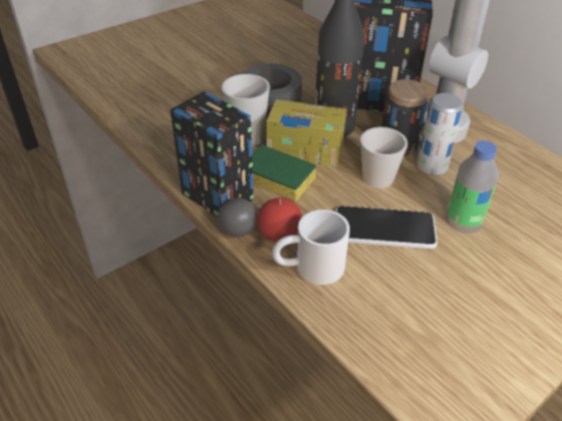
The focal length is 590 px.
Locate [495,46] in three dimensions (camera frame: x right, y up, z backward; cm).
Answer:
(46.3, 35.5, -123.8)

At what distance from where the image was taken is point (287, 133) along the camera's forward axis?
96.6cm

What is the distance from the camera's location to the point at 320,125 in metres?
0.949

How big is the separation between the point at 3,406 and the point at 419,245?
3.805 feet

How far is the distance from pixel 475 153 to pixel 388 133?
177mm

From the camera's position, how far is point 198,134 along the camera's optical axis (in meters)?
0.815

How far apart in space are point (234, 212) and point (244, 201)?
0.024 metres

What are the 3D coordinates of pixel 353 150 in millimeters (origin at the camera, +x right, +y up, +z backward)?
(128, 105, -1026)

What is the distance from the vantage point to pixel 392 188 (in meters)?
0.954

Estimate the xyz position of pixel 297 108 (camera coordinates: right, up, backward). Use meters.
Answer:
(0.028, 0.171, -0.984)

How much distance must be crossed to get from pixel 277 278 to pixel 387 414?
234 mm

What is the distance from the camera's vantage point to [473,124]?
1.087 metres

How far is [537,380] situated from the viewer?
27.73 inches

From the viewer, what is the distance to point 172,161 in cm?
99.9

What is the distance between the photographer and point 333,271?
0.796 meters

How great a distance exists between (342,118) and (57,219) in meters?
1.299

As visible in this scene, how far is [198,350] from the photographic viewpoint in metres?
1.600
